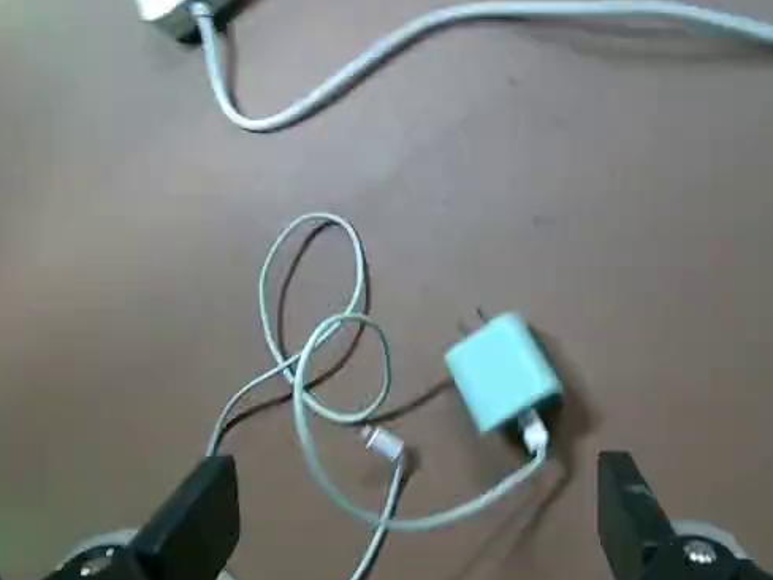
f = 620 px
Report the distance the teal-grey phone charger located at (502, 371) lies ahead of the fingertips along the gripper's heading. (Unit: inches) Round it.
About 5 in.
